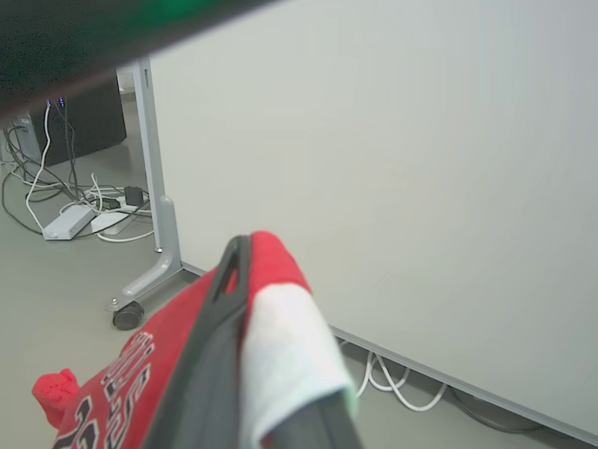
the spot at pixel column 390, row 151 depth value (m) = 0.53
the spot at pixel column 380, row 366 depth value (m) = 0.73
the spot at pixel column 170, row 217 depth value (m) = 0.81
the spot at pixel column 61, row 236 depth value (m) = 1.05
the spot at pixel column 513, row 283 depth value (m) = 0.53
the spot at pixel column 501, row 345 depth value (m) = 0.57
